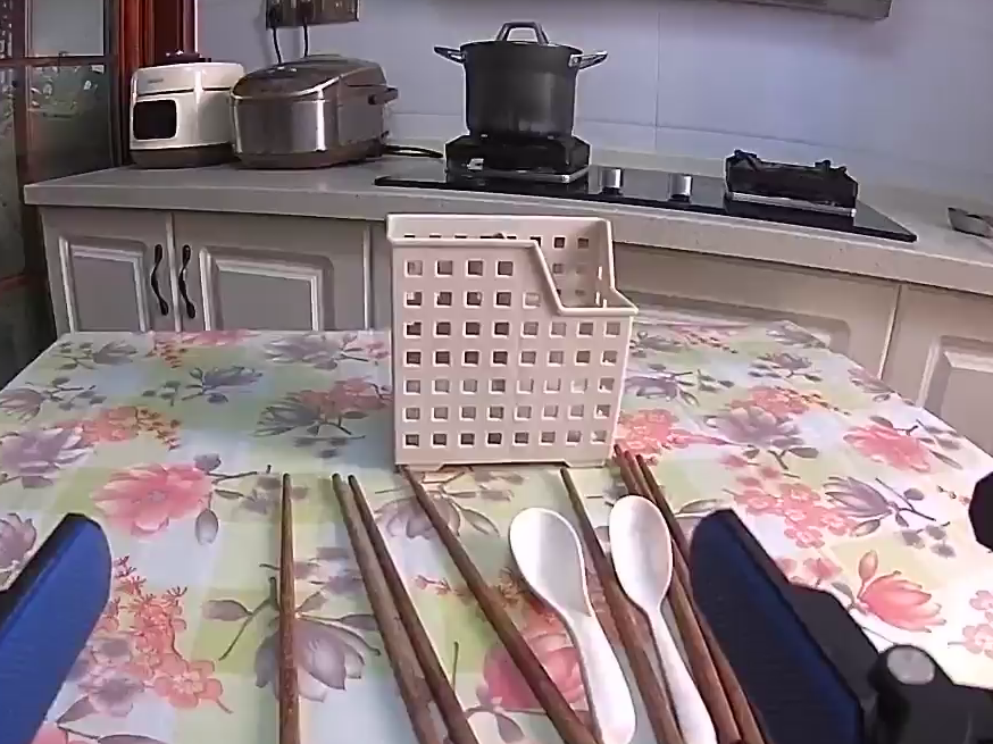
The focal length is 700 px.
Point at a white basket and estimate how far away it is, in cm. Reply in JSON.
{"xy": [512, 322], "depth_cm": 40.3}
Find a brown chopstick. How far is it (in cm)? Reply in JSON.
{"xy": [562, 717], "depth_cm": 24.1}
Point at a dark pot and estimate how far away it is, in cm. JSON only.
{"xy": [518, 86], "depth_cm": 107.8}
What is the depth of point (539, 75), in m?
1.068
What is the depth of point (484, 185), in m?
1.053
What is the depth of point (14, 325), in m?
1.498
